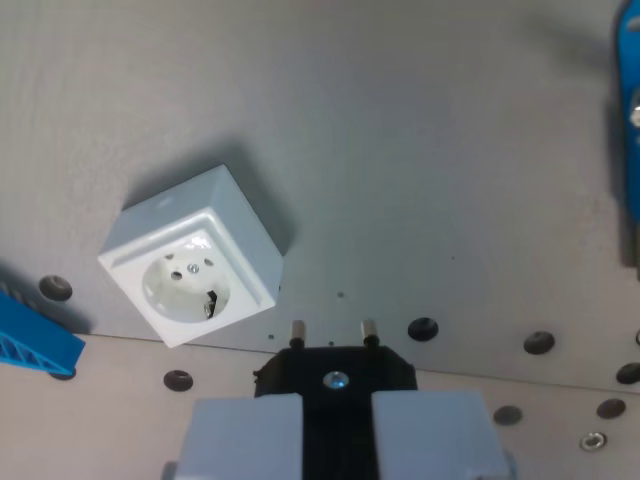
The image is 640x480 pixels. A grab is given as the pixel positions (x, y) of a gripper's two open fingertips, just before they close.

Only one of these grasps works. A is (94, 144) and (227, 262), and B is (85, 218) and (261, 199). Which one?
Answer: B

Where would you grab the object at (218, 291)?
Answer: [[99, 242], [282, 242]]

